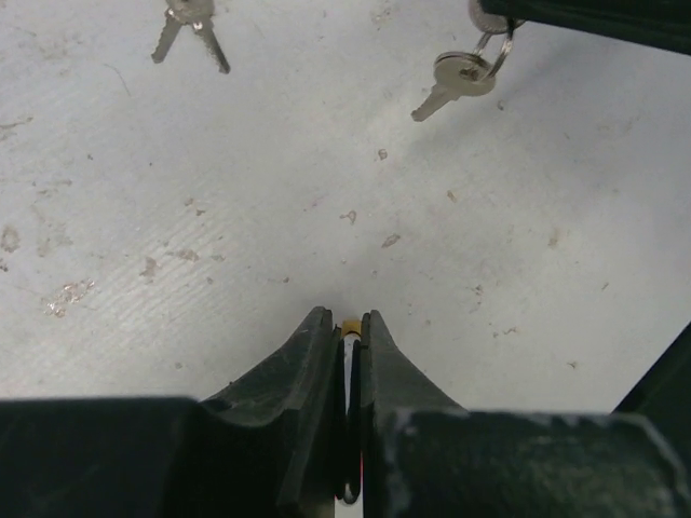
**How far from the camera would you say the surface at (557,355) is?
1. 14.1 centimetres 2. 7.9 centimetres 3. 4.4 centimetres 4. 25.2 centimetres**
4

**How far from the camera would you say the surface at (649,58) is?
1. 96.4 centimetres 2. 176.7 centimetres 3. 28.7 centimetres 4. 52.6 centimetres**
3

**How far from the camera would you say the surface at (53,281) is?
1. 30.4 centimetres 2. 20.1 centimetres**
2

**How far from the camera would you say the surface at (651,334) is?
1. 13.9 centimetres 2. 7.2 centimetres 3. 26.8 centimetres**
3

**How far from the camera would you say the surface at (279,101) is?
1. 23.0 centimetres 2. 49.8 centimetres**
1

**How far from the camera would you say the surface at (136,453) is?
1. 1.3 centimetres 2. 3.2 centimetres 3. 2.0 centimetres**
2

